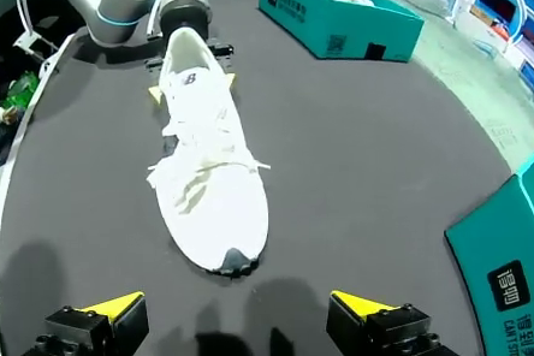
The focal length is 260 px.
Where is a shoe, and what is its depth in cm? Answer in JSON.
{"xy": [206, 182], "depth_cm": 21.1}
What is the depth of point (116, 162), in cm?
31.7
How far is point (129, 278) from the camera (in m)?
0.243
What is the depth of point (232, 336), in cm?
21.6
